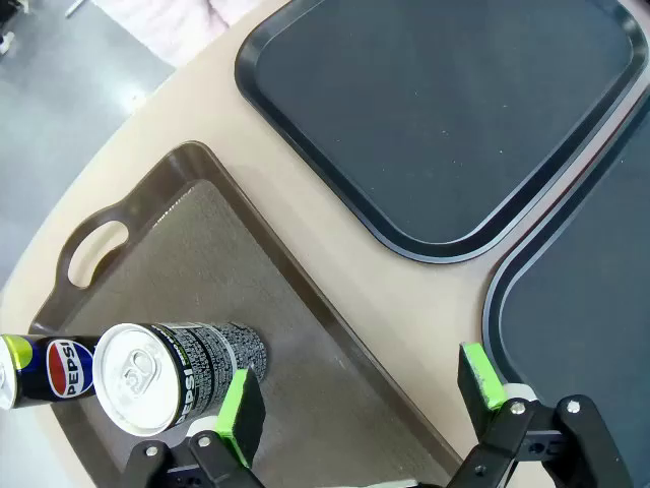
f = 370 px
Query: How much distance separates the camera from the brown tray at pixel (192, 255)?
Result: 271 mm
Query: Estimate the camera's range to pixel (490, 227).
Result: 229 mm
Query: For this image, determine the depth of pixel (620, 186).
Result: 211 mm
Query: Which one is less deep in the scene, pixel (382, 66) or pixel (533, 464)?
Result: Pixel (533, 464)
Query: Depth reading at pixel (533, 69)?
Result: 233 mm
